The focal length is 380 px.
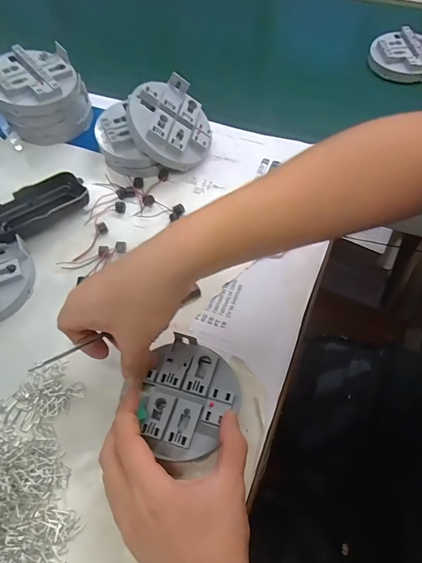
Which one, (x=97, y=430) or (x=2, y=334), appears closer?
(x=97, y=430)

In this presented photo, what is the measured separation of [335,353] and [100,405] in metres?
0.328

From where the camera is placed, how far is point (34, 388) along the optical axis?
34.6 cm

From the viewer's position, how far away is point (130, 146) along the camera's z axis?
46.1 cm

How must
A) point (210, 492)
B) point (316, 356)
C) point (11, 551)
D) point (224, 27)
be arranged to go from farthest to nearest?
point (224, 27), point (316, 356), point (11, 551), point (210, 492)

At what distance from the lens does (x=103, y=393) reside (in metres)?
0.342

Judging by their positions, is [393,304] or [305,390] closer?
[305,390]

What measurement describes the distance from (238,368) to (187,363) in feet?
0.156

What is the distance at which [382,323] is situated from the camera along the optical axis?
84.8 centimetres

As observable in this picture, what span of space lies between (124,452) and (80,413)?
9.6 cm

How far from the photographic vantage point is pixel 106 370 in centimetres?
35.0

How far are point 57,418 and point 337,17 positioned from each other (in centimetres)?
83.2

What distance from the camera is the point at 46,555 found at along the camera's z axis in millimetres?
273

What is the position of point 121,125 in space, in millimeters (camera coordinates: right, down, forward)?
(-105, -179, 470)

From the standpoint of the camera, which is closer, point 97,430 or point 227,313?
point 97,430

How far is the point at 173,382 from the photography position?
0.322 metres

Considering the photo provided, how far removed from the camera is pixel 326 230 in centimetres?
29.8

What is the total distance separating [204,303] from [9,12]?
1.211m

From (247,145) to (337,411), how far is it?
1.155 feet

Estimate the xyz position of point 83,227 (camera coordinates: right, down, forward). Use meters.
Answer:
(-0.144, -0.056, 0.440)

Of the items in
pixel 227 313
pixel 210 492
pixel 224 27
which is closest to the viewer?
pixel 210 492

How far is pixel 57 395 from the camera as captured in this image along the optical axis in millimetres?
340

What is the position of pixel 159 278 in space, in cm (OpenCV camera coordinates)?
(-3.4, 0.0, 25.2)
